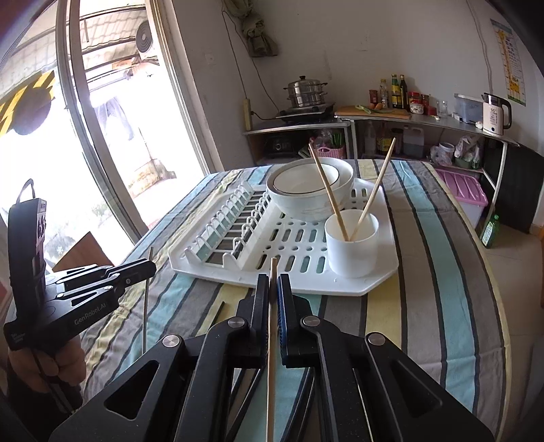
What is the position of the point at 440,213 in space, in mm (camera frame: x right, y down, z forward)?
(320, -29, 298)

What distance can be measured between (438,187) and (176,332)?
0.58 m

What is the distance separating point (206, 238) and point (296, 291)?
200 millimetres

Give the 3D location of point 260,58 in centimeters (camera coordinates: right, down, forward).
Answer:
(-7.9, -139.1, 129.6)

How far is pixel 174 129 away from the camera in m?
1.21

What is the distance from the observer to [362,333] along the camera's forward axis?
0.20 m

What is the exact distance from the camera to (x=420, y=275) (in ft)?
0.74

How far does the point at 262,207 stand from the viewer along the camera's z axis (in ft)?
1.35

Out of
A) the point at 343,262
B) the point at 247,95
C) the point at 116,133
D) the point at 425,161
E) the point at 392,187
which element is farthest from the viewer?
the point at 116,133

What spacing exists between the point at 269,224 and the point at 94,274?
0.30m

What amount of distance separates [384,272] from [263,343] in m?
0.21

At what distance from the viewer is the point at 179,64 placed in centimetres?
88.3

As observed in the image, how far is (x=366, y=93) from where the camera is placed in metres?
1.16

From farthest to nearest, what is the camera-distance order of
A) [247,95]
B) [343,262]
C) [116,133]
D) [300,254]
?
1. [116,133]
2. [247,95]
3. [300,254]
4. [343,262]

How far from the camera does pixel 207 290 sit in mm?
302

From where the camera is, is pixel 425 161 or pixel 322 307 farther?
pixel 425 161

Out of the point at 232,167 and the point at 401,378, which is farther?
the point at 232,167

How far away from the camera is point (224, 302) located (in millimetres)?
277

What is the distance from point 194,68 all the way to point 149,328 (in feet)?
4.26

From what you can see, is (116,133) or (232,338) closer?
(232,338)

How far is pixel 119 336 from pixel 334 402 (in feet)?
1.20

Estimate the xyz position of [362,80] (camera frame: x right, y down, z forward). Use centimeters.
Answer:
(65.7, -105.5, 111.2)

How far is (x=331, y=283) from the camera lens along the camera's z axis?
248mm
